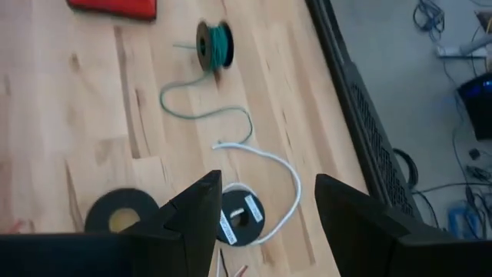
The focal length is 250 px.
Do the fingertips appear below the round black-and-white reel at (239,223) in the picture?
no

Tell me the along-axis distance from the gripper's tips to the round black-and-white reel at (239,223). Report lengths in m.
0.152 meters

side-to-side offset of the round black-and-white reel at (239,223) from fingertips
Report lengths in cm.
2.1 centimeters left

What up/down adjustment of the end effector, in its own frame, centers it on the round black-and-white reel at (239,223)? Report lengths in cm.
14.6 centimeters down

